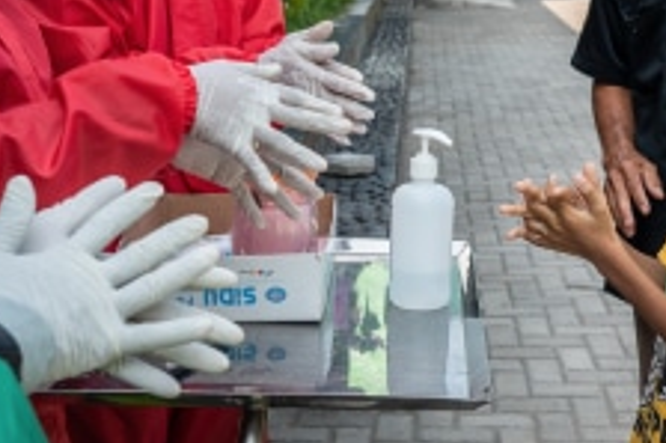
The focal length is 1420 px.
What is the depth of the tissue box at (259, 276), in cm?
216.0
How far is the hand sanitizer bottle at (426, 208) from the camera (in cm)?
234.0
